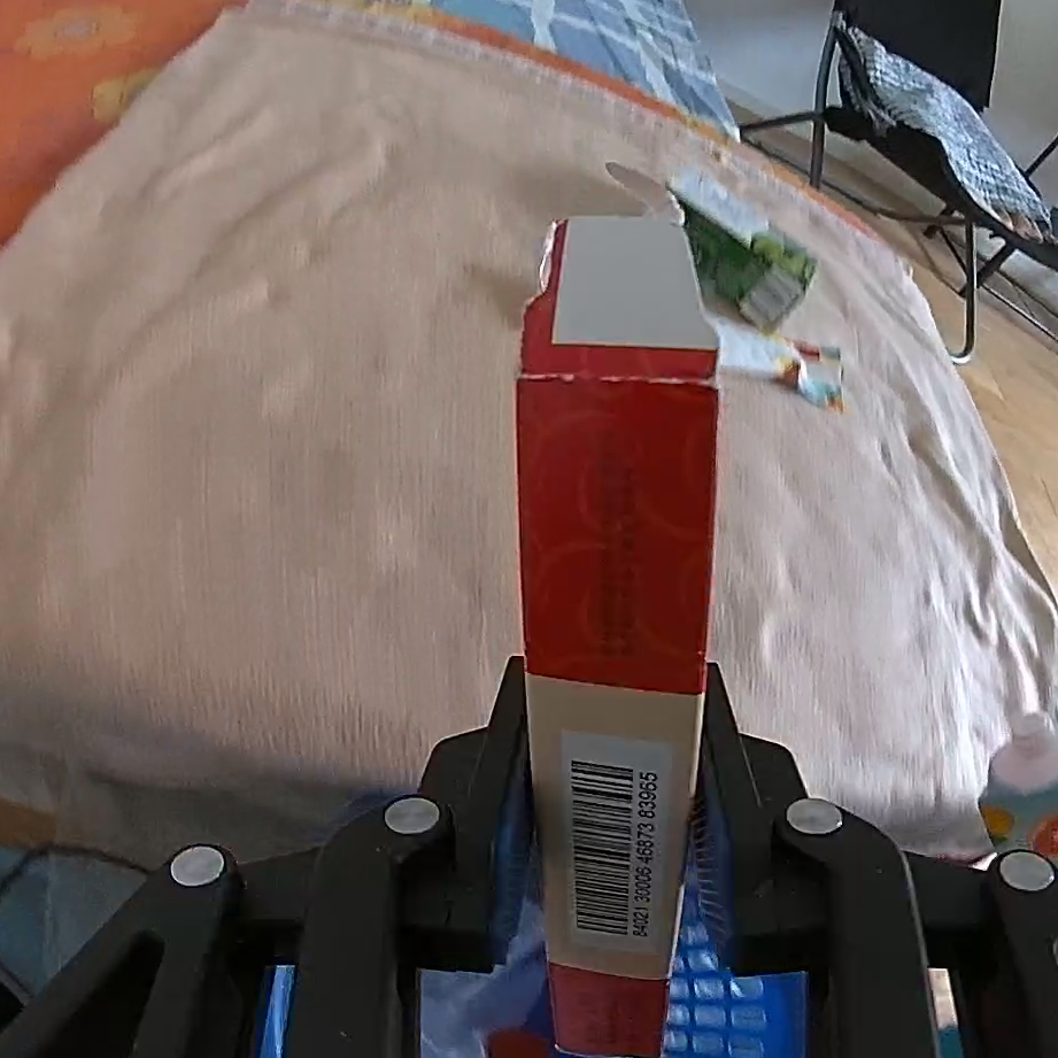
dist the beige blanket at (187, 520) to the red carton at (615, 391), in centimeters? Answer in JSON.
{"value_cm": 20}
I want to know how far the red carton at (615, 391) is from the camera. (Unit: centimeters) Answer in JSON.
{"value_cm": 6}
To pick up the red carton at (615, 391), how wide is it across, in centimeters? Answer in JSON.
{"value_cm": 2}
